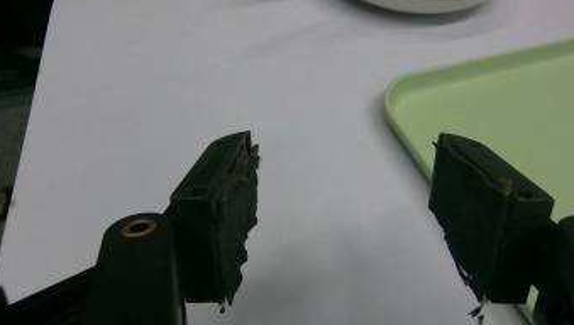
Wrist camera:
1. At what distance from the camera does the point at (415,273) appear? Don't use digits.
Seventeen centimetres.
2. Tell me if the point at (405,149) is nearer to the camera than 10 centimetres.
No.
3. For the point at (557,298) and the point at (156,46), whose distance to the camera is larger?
The point at (156,46).
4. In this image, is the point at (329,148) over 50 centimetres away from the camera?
No.
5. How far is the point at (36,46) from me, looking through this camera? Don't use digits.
One hundred twenty-three centimetres.
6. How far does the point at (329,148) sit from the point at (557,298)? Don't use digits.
Sixteen centimetres.
